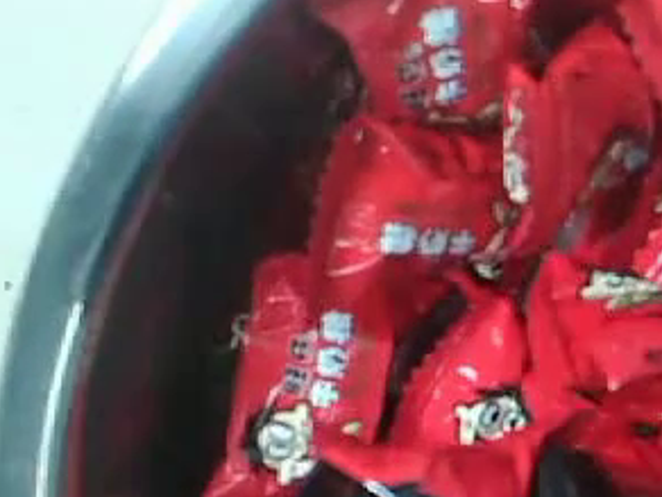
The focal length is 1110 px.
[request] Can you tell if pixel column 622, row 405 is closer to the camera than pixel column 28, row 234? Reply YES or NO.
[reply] YES.
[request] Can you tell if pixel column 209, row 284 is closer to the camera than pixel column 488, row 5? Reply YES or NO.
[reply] NO.
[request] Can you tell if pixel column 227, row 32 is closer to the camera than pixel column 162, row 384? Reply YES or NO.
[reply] YES.
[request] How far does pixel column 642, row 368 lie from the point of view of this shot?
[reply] 5.5 inches.
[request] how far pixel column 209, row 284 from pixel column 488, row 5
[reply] 2.3 inches.
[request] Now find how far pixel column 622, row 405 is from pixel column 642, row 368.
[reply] 0.4 inches.
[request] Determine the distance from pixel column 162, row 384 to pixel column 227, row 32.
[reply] 2.2 inches.
